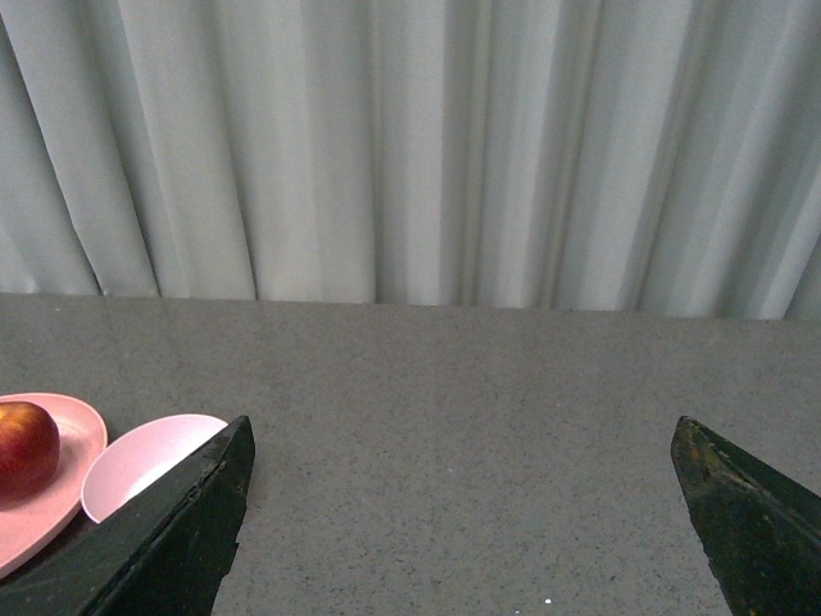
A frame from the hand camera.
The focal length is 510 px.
* **TCP to the plate @ (144, 454) along tool axis:** 247 millimetres
* **Image-frame vertical shift to point the fingers at the plate @ (144, 454):** down
* **L/R of the plate @ (144, 454) w.r.t. gripper:** left
